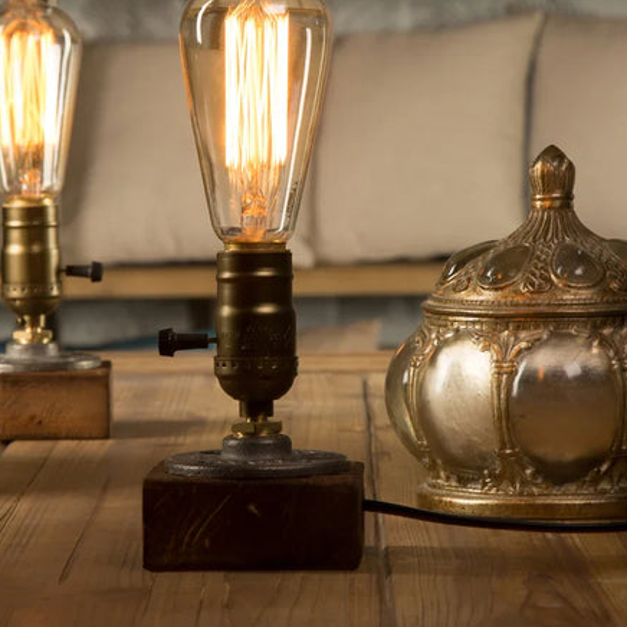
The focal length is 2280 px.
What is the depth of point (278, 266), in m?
1.003
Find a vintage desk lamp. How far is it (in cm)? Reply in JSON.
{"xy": [256, 308], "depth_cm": 99.8}
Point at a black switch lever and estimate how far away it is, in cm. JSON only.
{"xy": [181, 341], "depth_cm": 103.5}
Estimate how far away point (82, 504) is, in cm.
110.5
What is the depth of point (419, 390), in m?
1.063
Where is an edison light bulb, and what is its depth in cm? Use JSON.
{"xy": [255, 98], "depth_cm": 102.9}
